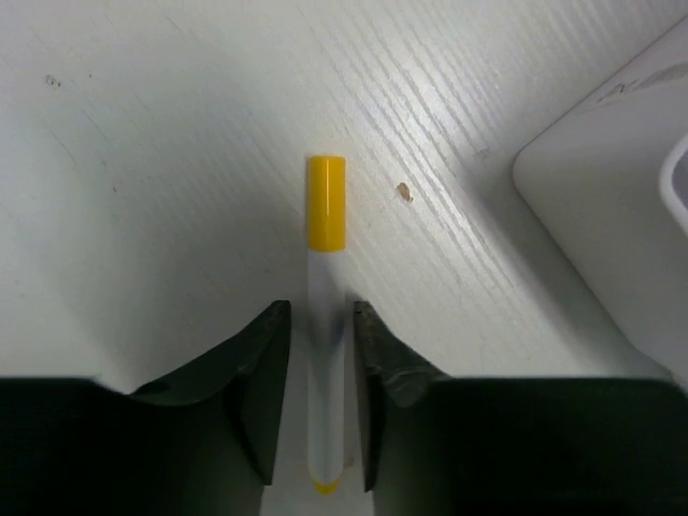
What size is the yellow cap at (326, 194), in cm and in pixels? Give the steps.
True span ≈ 3.1 cm
Edges: (326, 156), (326, 252)
Span in pixels = 252 − 156 = 96 px
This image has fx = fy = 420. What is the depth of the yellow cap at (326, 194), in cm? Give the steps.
Distance from the camera = focal length × true span ÷ span in pixels = 420 × 3.1 ÷ 96 = 13.6 cm
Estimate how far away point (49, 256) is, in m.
0.15
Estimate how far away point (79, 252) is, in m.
0.15
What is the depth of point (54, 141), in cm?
13.8
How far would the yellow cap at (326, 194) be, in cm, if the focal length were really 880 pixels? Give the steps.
Distance from the camera = focal length × true span ÷ span in pixels = 880 × 3.1 ÷ 96 = 28.4 cm
